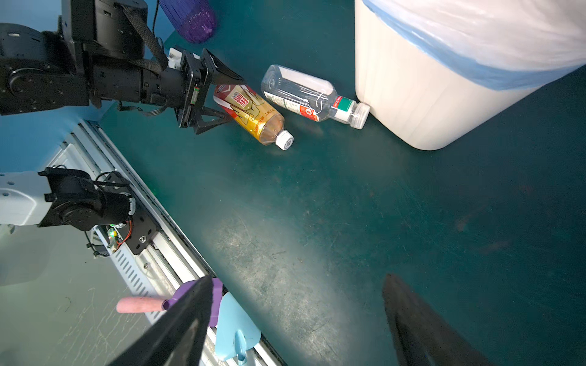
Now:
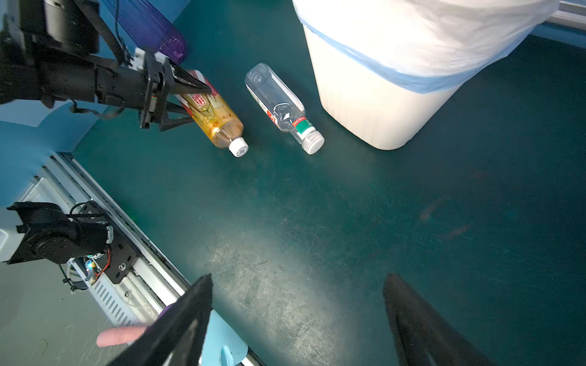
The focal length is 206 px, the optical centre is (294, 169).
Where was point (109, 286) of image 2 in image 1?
[129, 256]
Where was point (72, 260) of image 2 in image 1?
[96, 227]
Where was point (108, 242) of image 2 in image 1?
[130, 213]
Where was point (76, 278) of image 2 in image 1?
[98, 242]
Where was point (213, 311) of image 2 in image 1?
[228, 294]
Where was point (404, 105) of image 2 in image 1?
[466, 102]
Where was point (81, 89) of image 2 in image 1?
moved
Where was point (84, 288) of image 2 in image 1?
[106, 255]
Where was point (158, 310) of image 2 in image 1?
[175, 285]
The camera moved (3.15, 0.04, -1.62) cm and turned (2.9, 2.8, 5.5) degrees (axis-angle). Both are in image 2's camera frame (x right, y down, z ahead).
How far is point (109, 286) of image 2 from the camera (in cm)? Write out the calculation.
Match in image 1: (129, 256)
Lens distortion: small, but non-square pixels can throw off triangulation
Depth ≈ 41.8 cm
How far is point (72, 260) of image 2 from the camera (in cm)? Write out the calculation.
Match in image 1: (96, 227)
Lens distortion: small
Without the rotation = (96, 227) rotated by (-2.9, -2.8, -5.5) degrees = (79, 262)
Disparity in x = 79 − 72 = 7 px, too small to triangulate
Depth ≈ 45.1 cm
